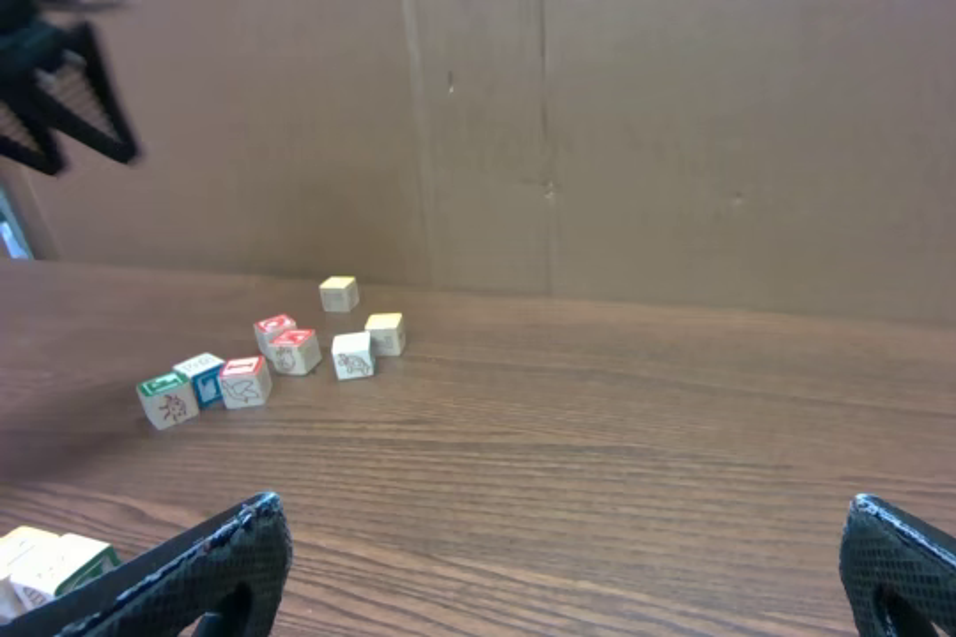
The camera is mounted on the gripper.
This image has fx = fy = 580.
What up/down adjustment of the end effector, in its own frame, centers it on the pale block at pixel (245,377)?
down 16.2 centimeters
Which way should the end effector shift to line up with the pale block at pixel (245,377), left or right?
left
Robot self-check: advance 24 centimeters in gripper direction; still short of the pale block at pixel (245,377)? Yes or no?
yes
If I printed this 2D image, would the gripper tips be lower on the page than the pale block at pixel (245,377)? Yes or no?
yes
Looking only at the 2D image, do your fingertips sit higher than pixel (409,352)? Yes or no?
no
